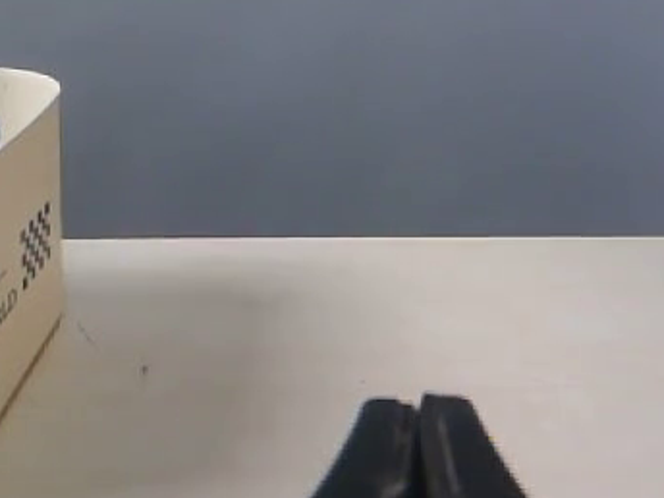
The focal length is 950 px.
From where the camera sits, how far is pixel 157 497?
48.7 centimetres

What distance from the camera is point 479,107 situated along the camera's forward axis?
1017 mm

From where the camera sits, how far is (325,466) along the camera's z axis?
0.506 metres

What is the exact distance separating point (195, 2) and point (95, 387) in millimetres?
501

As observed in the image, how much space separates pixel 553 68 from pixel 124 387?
62.1 cm

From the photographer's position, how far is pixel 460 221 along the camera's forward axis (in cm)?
107.1

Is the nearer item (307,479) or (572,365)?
(307,479)

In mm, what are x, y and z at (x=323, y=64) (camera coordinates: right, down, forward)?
(-9, -193, 991)

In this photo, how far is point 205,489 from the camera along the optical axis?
492 mm

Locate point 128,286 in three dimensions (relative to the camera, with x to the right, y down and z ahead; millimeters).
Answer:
(-144, 26, 700)

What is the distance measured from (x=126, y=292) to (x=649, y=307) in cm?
37.2

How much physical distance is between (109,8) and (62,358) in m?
0.468

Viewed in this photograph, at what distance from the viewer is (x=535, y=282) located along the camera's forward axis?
708 millimetres

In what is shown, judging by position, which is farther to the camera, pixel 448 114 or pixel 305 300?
pixel 448 114

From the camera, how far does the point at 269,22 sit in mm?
970

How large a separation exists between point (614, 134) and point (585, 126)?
0.036m

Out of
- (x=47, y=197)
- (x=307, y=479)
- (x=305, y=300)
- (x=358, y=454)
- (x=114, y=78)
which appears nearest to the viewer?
(x=358, y=454)

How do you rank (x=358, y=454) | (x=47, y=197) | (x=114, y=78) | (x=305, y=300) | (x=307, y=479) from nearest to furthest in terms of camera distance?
(x=358, y=454)
(x=307, y=479)
(x=47, y=197)
(x=305, y=300)
(x=114, y=78)

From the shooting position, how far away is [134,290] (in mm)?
694

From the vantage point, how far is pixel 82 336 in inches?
24.92

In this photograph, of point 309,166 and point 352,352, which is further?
point 309,166

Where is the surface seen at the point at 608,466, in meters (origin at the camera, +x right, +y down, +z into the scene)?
(0.148, 0.116, 0.502)

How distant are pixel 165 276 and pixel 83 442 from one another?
203 millimetres
